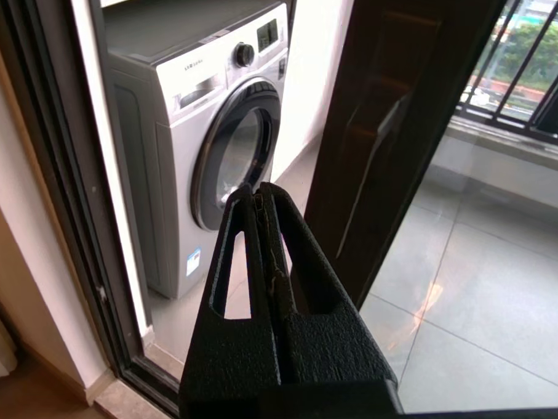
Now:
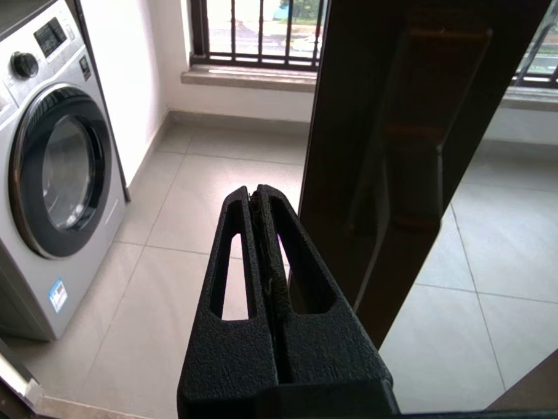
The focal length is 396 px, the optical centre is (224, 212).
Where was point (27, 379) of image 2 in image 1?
[148, 324]
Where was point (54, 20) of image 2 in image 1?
[274, 21]
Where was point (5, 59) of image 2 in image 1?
[231, 46]
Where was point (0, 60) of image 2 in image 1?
[228, 46]
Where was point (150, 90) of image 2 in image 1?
[316, 103]
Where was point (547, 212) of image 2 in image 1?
out of view
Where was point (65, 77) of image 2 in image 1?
[266, 73]
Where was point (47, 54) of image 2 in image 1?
[260, 49]
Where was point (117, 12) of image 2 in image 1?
[317, 24]
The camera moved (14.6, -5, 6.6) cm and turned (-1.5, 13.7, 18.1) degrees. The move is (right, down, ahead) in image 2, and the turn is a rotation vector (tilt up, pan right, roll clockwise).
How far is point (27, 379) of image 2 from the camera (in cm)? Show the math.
In image 1: (148, 324)
Lens distortion: small
Corrected for the turn = (148, 324) rotated by (1.5, -13.7, -18.1) degrees = (87, 355)
Parallax in x = 87 − 27 = 60 px
Pixels from centre = 87 − 224 = -137 px
Depth = (focal length × move right − pixels from centre × move ahead) ÷ parallax = (396 × 14.6 − (-137) × 6.6) ÷ 60 = (5781.6 − (-904.2)) ÷ 60 = 6685.8 ÷ 60 = 111.4 cm
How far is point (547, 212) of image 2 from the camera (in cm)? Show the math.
In image 1: out of view, so can't triangulate
Estimated depth ≈ 160.8 cm
